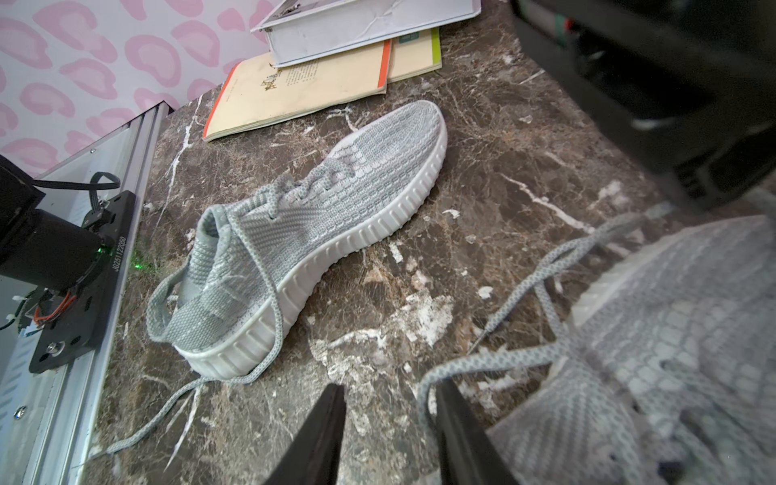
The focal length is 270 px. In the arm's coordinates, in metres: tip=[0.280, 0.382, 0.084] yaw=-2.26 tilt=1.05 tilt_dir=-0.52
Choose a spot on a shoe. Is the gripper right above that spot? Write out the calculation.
Shoe: pixel (313, 219)
Spot straight below the gripper: (420, 410)
Error right in the picture ≈ -0.060 m
Error up in the picture ≈ 0.103 m
Picture right, in the arm's axes = (cos(yaw), sin(yaw)) = (cos(-2.26), sin(-2.26)) = (-0.636, -0.772)
Picture up, in the arm's axes = (-sin(yaw), cos(yaw)) = (0.772, -0.636)
Move = error right × picture right + error up × picture up = -0.060 × (-0.636, -0.772) + 0.103 × (0.772, -0.636) = (0.118, -0.019) m
Goal = tip + move = (0.280, 0.382) + (0.118, -0.019) = (0.398, 0.363) m
Length of the move = √(0.118² + (-0.019)²) = 0.120 m
Lined up (within 0.02 m)? 0.120 ≥ 0.02, so no
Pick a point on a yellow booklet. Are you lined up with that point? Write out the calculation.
Yellow booklet: pixel (265, 95)
Spot straight below the gripper: (420, 410)
Error right in the picture ≈ -0.182 m
Error up in the picture ≈ 0.333 m
Picture right, in the arm's axes = (cos(yaw), sin(yaw)) = (cos(-2.26), sin(-2.26)) = (-0.636, -0.772)
Picture up, in the arm's axes = (-sin(yaw), cos(yaw)) = (0.772, -0.636)
Move = error right × picture right + error up × picture up = -0.182 × (-0.636, -0.772) + 0.333 × (0.772, -0.636) = (0.373, -0.071) m
Goal = tip + move = (0.280, 0.382) + (0.373, -0.071) = (0.653, 0.311) m
Length of the move = √(0.373² + (-0.071)²) = 0.380 m
Lined up (within 0.02 m)? 0.380 ≥ 0.02, so no
